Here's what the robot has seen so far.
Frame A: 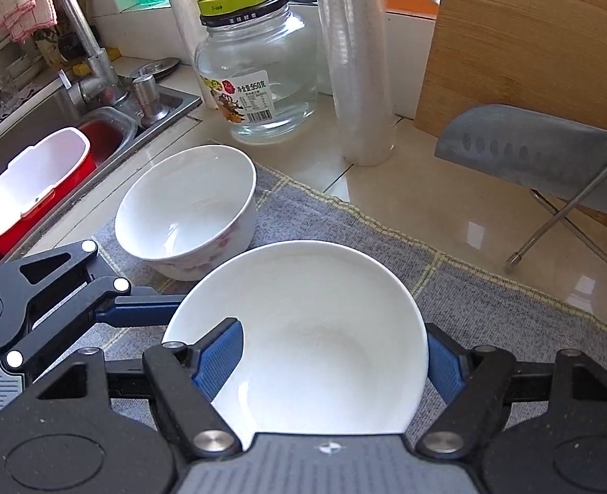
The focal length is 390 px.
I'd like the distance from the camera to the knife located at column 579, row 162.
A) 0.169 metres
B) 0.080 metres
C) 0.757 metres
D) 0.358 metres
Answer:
A
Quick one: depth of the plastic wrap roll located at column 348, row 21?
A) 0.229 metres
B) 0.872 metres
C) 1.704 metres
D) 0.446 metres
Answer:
A
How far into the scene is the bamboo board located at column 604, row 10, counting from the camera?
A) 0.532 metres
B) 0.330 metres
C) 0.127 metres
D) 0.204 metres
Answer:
C
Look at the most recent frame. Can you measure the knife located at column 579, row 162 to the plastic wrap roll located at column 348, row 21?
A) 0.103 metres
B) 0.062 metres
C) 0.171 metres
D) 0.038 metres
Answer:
C
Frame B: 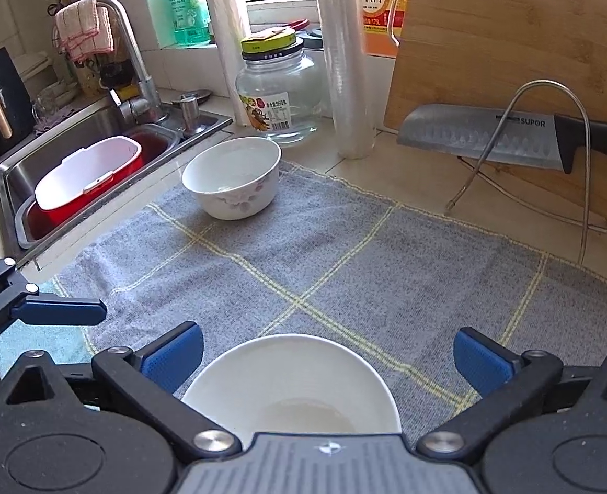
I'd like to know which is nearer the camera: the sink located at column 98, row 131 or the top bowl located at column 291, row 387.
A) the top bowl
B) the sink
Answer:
A
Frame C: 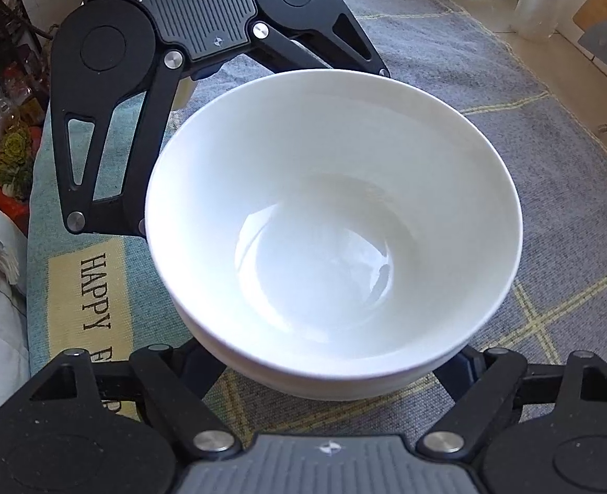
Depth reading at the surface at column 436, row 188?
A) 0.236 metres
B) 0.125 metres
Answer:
B
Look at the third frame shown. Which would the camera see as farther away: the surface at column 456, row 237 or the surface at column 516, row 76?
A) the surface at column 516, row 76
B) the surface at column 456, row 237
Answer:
A
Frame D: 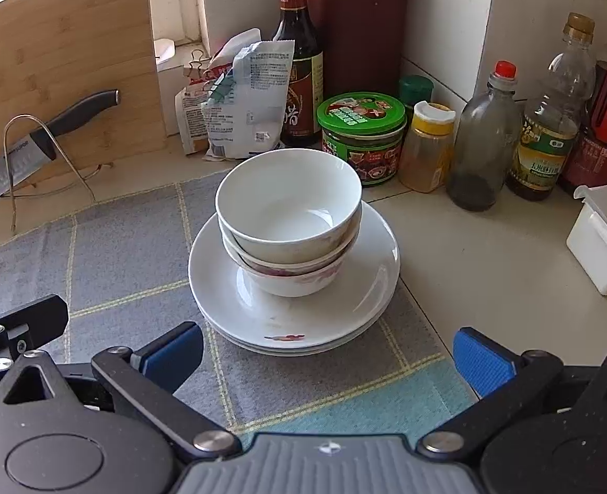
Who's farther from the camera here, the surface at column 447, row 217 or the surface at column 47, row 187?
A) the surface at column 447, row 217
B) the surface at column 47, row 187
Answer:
B
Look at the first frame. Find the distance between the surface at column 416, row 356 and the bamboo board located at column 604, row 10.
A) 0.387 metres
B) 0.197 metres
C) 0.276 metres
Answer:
B
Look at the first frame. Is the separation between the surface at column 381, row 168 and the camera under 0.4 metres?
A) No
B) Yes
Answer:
B
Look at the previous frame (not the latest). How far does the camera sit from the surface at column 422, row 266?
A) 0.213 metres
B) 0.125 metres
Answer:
B
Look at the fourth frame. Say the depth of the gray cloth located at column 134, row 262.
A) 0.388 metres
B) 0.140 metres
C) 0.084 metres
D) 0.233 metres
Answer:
A
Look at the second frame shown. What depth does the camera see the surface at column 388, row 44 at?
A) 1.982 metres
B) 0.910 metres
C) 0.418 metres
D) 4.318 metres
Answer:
C
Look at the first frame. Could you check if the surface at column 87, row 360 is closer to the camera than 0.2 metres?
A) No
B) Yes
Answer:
B
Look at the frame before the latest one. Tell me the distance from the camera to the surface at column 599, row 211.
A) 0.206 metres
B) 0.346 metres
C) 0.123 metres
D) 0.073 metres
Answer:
A
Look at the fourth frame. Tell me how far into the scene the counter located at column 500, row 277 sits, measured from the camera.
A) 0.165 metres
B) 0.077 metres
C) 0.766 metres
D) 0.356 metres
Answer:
D
